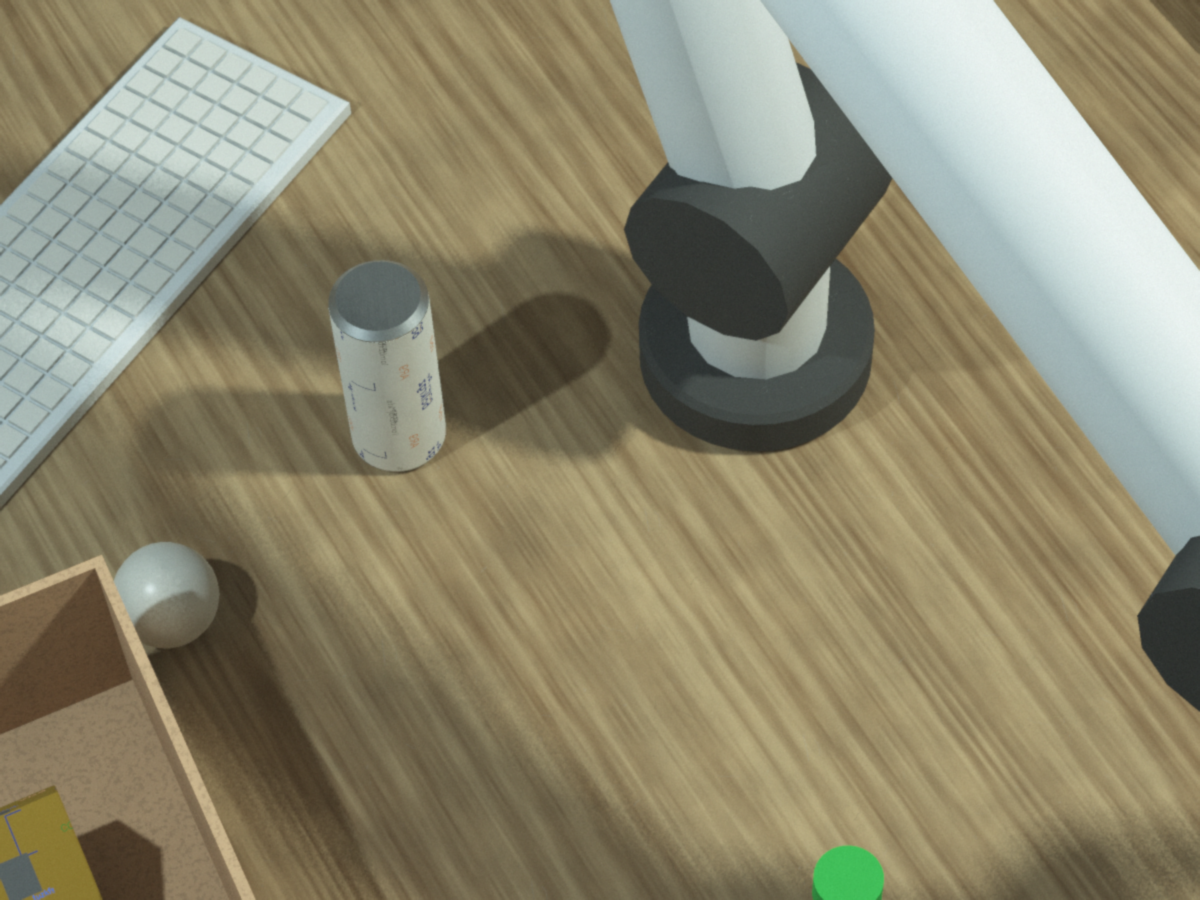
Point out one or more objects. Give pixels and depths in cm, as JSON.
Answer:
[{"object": "keyboard", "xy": [137, 222], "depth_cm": 171.2}, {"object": "can", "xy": [388, 364], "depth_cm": 154.1}]

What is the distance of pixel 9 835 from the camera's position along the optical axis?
4.669 ft

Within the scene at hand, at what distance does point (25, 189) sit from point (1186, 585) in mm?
837

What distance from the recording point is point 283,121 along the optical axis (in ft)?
5.746

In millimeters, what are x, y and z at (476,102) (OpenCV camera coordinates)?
(-75, -211, 1777)

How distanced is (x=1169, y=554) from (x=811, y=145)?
307 mm

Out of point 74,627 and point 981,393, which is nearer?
point 74,627

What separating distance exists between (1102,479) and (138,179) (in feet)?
1.936

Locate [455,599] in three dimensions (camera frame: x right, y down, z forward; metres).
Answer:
(-0.079, 0.081, 1.587)

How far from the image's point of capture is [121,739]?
154.1cm

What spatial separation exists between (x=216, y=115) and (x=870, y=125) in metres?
0.638

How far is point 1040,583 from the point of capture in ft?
5.192

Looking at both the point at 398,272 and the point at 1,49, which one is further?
the point at 1,49

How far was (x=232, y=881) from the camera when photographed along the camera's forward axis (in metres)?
1.382

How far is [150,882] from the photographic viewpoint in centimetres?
149.6

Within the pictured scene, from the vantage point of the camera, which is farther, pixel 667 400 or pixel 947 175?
pixel 667 400

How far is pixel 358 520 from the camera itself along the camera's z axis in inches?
63.63

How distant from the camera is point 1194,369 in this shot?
3.858ft
